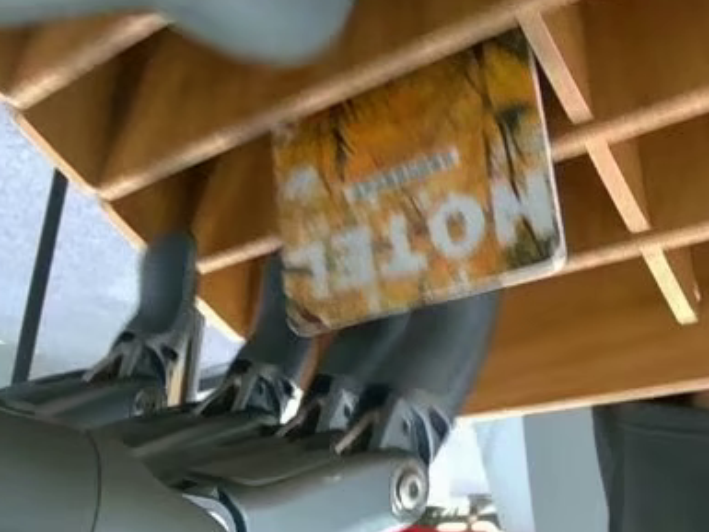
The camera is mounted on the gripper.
How far from the camera would you say the hotel card located at (417, 188) is? In mm, please. Number only. 133
What is the distance between the camera and pixel (382, 118)? In mm, please. Number only. 138
Depth to pixel (356, 126), please. In mm, please. Number only. 141
dist the hotel card located at (417, 188) to pixel (315, 138)? In mm, please. Number only. 24
What depth would a depth sensor at the camera report for pixel (461, 284)? In mm, please. Number only. 127
Tell me the distance between the camera and pixel (428, 127). In mm, please. Number only. 133
